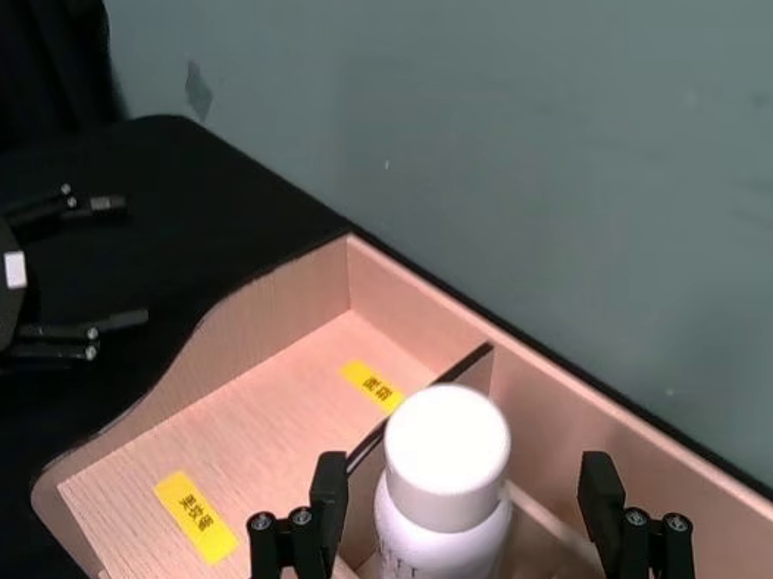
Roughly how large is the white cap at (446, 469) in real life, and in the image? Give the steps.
Real size ≈ 4.1 cm
Edge pixels: (446, 384), (446, 531)
Size in the image = 531 − 384 = 147 px
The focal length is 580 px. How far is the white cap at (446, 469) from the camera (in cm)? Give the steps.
Depth = focal length × real size / size in the image = 580 × 4.1 / 147 = 16.2 cm
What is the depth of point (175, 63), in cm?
70.4
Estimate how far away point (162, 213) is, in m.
0.576
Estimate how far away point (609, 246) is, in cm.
38.2
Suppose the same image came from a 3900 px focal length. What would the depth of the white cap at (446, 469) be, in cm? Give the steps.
Depth = focal length × real size / size in the image = 3900 × 4.1 / 147 = 108.8 cm
